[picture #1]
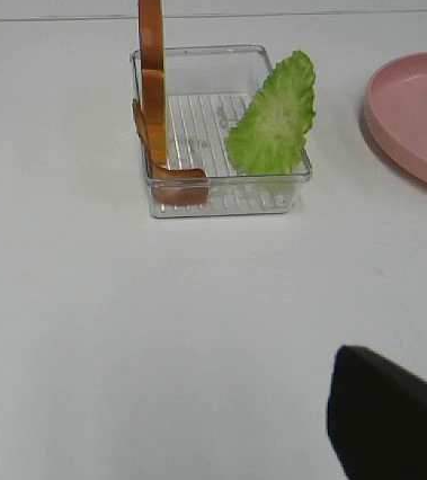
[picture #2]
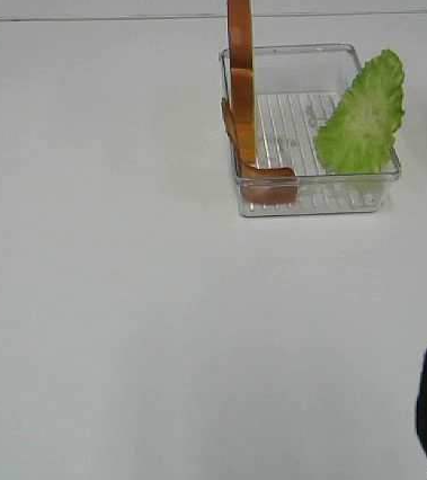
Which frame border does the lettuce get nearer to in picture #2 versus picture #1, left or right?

right

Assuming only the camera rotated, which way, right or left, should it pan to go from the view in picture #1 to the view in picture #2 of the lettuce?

left

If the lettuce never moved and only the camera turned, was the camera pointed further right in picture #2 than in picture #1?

no

